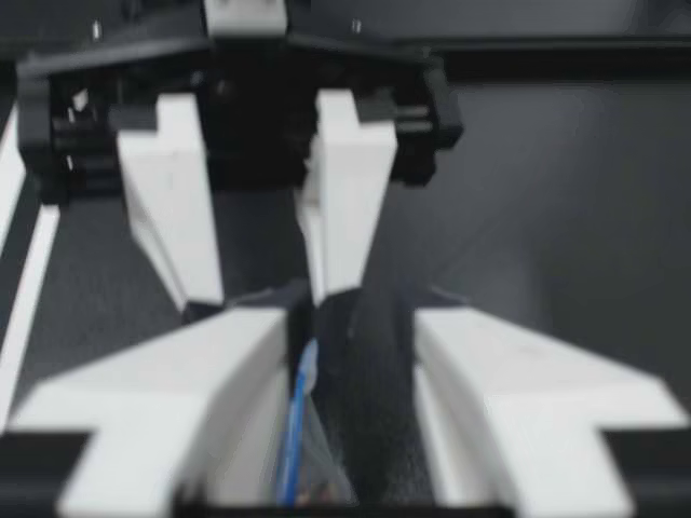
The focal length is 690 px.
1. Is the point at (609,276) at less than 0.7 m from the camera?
Yep.
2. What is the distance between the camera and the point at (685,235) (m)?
About 0.492 m.
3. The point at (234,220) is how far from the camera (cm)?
About 48.1 cm.
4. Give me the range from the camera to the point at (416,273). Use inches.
About 18.0 in.
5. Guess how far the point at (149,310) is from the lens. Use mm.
About 423 mm.
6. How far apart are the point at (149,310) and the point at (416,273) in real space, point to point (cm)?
About 17.3 cm.
